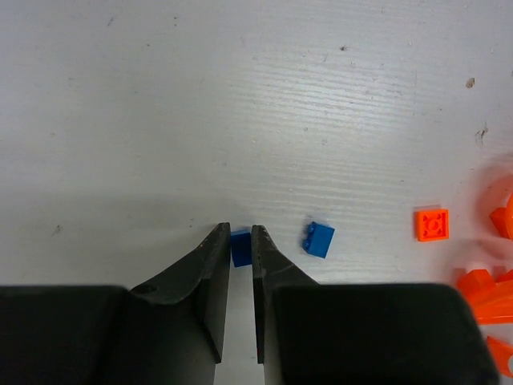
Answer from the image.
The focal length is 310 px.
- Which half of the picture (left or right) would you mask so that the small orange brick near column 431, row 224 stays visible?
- Left
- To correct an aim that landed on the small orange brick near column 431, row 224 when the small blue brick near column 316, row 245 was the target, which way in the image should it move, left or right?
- Left
